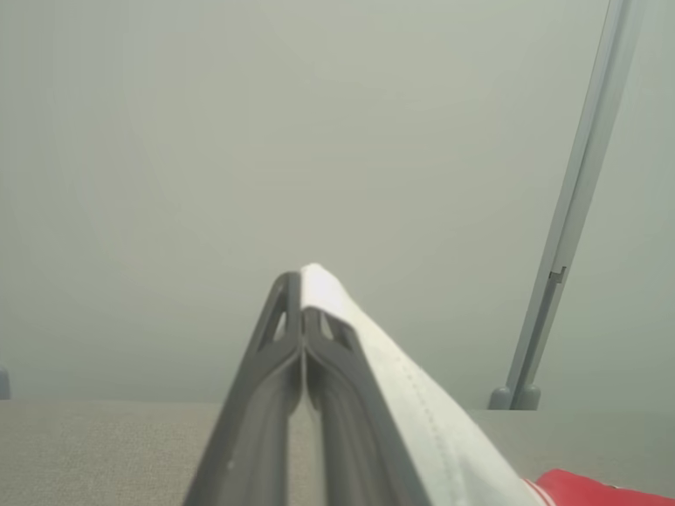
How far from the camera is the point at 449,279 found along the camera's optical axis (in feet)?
2.63

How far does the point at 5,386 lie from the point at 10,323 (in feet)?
0.40

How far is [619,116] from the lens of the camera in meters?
0.79

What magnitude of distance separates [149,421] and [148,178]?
0.37 meters

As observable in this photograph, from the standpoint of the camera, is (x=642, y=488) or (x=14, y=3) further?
(x=14, y=3)

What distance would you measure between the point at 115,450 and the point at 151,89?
488 millimetres

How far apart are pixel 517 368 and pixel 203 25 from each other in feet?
2.77

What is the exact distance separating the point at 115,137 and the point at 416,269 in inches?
21.13

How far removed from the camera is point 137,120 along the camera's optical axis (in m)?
0.62

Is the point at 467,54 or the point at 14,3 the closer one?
the point at 14,3

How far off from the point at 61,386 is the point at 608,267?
40.91 inches

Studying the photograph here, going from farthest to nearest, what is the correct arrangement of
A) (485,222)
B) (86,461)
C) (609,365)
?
(609,365), (485,222), (86,461)

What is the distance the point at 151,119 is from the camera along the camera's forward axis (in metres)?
0.62

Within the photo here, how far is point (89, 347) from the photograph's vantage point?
0.69 meters

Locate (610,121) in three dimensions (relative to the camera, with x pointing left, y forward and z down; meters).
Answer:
(-0.487, 0.788, -0.235)

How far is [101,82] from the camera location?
0.59m

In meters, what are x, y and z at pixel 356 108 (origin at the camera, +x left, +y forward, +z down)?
(-0.029, 0.684, -0.229)

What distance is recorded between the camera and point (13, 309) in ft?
2.13

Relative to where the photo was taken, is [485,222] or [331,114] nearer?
[331,114]

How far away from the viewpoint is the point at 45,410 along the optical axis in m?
0.43

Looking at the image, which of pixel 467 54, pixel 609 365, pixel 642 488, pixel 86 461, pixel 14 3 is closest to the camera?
pixel 86 461

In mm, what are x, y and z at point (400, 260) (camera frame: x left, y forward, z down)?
(-109, 769, 14)

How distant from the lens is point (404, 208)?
2.449 ft
